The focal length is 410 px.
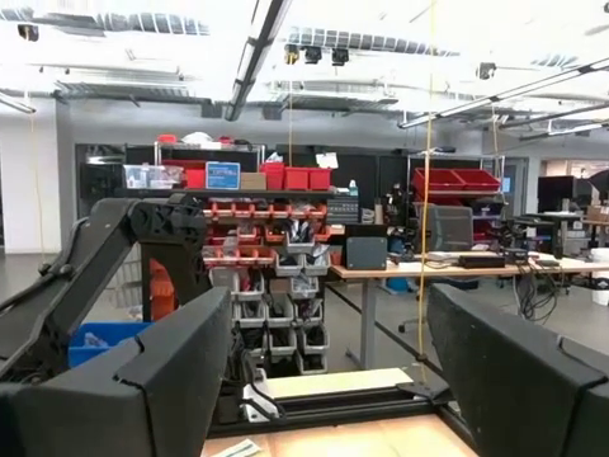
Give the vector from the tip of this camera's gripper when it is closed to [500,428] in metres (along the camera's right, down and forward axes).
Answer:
(0.030, 0.018, -0.033)

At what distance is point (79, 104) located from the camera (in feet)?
17.256

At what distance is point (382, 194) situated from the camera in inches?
208.41

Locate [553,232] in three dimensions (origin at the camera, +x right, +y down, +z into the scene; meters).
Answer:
(2.931, 0.052, 4.926)

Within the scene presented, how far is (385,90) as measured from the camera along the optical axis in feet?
17.174

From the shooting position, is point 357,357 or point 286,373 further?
point 357,357

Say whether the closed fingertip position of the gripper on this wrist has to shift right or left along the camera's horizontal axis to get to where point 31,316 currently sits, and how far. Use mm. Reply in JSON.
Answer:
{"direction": "left", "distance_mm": 222}

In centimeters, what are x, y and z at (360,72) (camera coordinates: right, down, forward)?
(67.4, -187.4, 498.5)

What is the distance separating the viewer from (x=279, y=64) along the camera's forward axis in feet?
15.917

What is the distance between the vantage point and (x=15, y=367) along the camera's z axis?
0.915 feet

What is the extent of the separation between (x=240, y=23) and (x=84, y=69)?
2080mm

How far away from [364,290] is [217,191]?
120.0cm

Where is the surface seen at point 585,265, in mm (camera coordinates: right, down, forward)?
(1810, 242, 2700)

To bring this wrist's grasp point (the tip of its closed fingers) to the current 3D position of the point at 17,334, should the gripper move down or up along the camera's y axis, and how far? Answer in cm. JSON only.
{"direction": "down", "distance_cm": 6.1}

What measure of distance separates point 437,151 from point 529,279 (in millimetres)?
3185

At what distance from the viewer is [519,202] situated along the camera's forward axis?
5652 millimetres

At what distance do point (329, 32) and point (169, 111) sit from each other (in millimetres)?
2506

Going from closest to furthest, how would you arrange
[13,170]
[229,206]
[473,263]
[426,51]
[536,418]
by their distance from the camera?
[536,418]
[229,206]
[473,263]
[426,51]
[13,170]

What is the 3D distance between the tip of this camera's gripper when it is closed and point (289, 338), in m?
2.331

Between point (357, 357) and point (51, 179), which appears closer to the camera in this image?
point (357, 357)

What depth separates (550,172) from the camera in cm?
568.5

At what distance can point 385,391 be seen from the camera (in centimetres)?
77.0

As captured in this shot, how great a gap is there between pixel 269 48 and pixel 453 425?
10.632 feet

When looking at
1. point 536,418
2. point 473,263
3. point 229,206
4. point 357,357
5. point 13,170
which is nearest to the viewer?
point 536,418

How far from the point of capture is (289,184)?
2.324 m

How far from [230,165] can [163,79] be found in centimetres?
320.0

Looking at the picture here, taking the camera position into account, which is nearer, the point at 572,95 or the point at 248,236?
the point at 248,236
